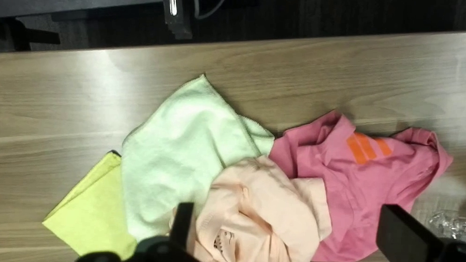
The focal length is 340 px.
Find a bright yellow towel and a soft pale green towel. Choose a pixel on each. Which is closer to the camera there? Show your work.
Bright yellow towel: pixel (84, 220), depth ≈ 50.1 cm
Soft pale green towel: pixel (195, 138), depth ≈ 45.0 cm
Depths: 45.0 < 50.1
Closer to the camera: soft pale green towel
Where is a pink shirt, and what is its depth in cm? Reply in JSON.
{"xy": [376, 171], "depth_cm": 48.1}
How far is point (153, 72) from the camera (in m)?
0.444
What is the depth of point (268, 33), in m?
1.178
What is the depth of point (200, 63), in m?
0.441
